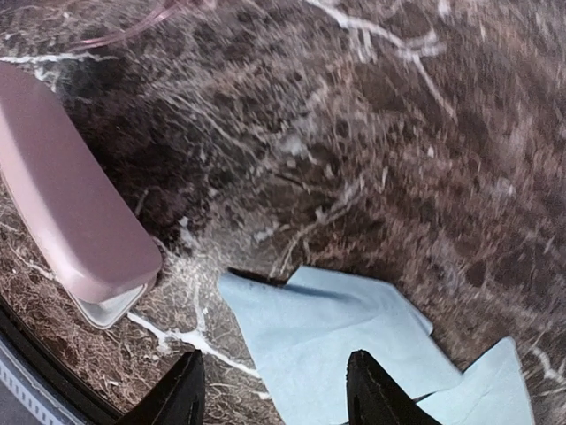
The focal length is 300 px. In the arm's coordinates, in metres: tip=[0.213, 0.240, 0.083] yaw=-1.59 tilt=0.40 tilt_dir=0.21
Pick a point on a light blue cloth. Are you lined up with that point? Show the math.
Light blue cloth: pixel (302, 328)
Where the gripper would land: (288, 299)
Offset right in the picture ≈ 0.007 m
Offset up in the picture ≈ -0.018 m
Picture right, in the arm's axes = (cos(yaw), sin(yaw)) = (cos(-1.59), sin(-1.59)) = (-0.019, -1.000)
Picture up, in the arm's axes = (-sin(yaw), cos(yaw)) = (1.000, -0.019)
Move = offset right × picture right + offset up × picture up = 0.007 × (-0.019, -1.000) + (-0.018) × (1.000, -0.019) = (-0.018, -0.007) m
Target = tip + move = (0.213, 0.240) + (-0.018, -0.007) = (0.195, 0.233) m
Length of the move = √((-0.018)² + (-0.007)²) = 0.019 m
Lined up (within 0.02 m)? 0.019 < 0.02, so yes
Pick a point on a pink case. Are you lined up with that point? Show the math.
Pink case: pixel (99, 251)
Where the gripper would land: (288, 299)
Offset right in the picture ≈ -0.071 m
Offset up in the picture ≈ 0.037 m
Picture right, in the arm's axes = (cos(yaw), sin(yaw)) = (cos(-1.59), sin(-1.59)) = (-0.019, -1.000)
Picture up, in the arm's axes = (-sin(yaw), cos(yaw)) = (1.000, -0.019)
Move = offset right × picture right + offset up × picture up = -0.071 × (-0.019, -1.000) + 0.037 × (1.000, -0.019) = (0.038, 0.070) m
Target = tip + move = (0.213, 0.240) + (0.038, 0.070) = (0.251, 0.310) m
Length of the move = √(0.038² + 0.070²) = 0.080 m
Lined up (within 0.02 m)? 0.080 ≥ 0.02, so no
